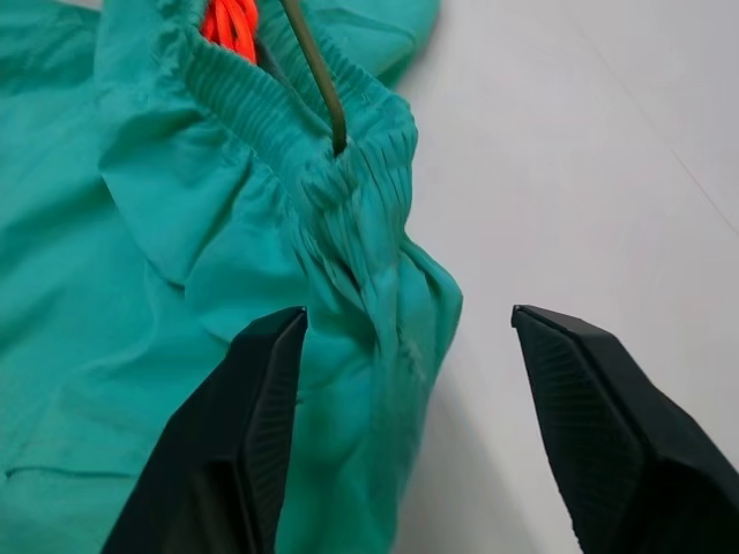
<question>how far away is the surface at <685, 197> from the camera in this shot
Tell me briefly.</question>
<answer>Around 27 centimeters.</answer>
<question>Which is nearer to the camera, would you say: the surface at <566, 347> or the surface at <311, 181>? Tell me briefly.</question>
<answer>That's the surface at <566, 347>.</answer>
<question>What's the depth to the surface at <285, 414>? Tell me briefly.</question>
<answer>Maybe 8 centimeters.</answer>
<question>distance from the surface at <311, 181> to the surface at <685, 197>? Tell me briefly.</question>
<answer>About 27 centimeters.</answer>
